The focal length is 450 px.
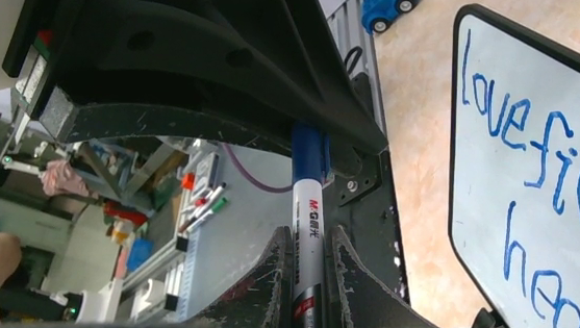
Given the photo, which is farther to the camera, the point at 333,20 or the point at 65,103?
the point at 333,20

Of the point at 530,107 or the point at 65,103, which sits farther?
the point at 530,107

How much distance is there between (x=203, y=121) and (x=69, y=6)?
2.33 inches

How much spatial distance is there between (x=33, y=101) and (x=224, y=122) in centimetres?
6.0

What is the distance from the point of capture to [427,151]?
1.583 feet

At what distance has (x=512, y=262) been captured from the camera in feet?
0.907

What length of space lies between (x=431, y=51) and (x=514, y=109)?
0.335m

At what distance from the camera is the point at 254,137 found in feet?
0.582

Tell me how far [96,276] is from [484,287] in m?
4.676

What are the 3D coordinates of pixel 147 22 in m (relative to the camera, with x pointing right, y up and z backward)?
(-0.036, 0.036, -0.119)

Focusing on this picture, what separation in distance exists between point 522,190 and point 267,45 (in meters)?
0.168

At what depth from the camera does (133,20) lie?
0.115 meters

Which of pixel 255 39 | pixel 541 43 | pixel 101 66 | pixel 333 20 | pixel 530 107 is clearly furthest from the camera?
pixel 333 20

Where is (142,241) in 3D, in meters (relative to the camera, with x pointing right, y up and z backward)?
(-1.234, -0.649, -3.877)

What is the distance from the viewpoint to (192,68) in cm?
14.2

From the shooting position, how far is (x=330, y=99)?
0.181 metres

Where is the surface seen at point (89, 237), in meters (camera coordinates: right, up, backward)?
(-1.975, -0.732, -4.591)

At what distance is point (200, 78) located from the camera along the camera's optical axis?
163 millimetres

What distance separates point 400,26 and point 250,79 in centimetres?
52.7

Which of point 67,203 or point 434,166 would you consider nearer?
point 434,166

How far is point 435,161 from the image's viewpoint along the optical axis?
0.466 meters

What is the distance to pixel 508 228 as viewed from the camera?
0.272 m

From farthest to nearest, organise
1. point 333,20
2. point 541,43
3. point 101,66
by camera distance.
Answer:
point 333,20 → point 541,43 → point 101,66
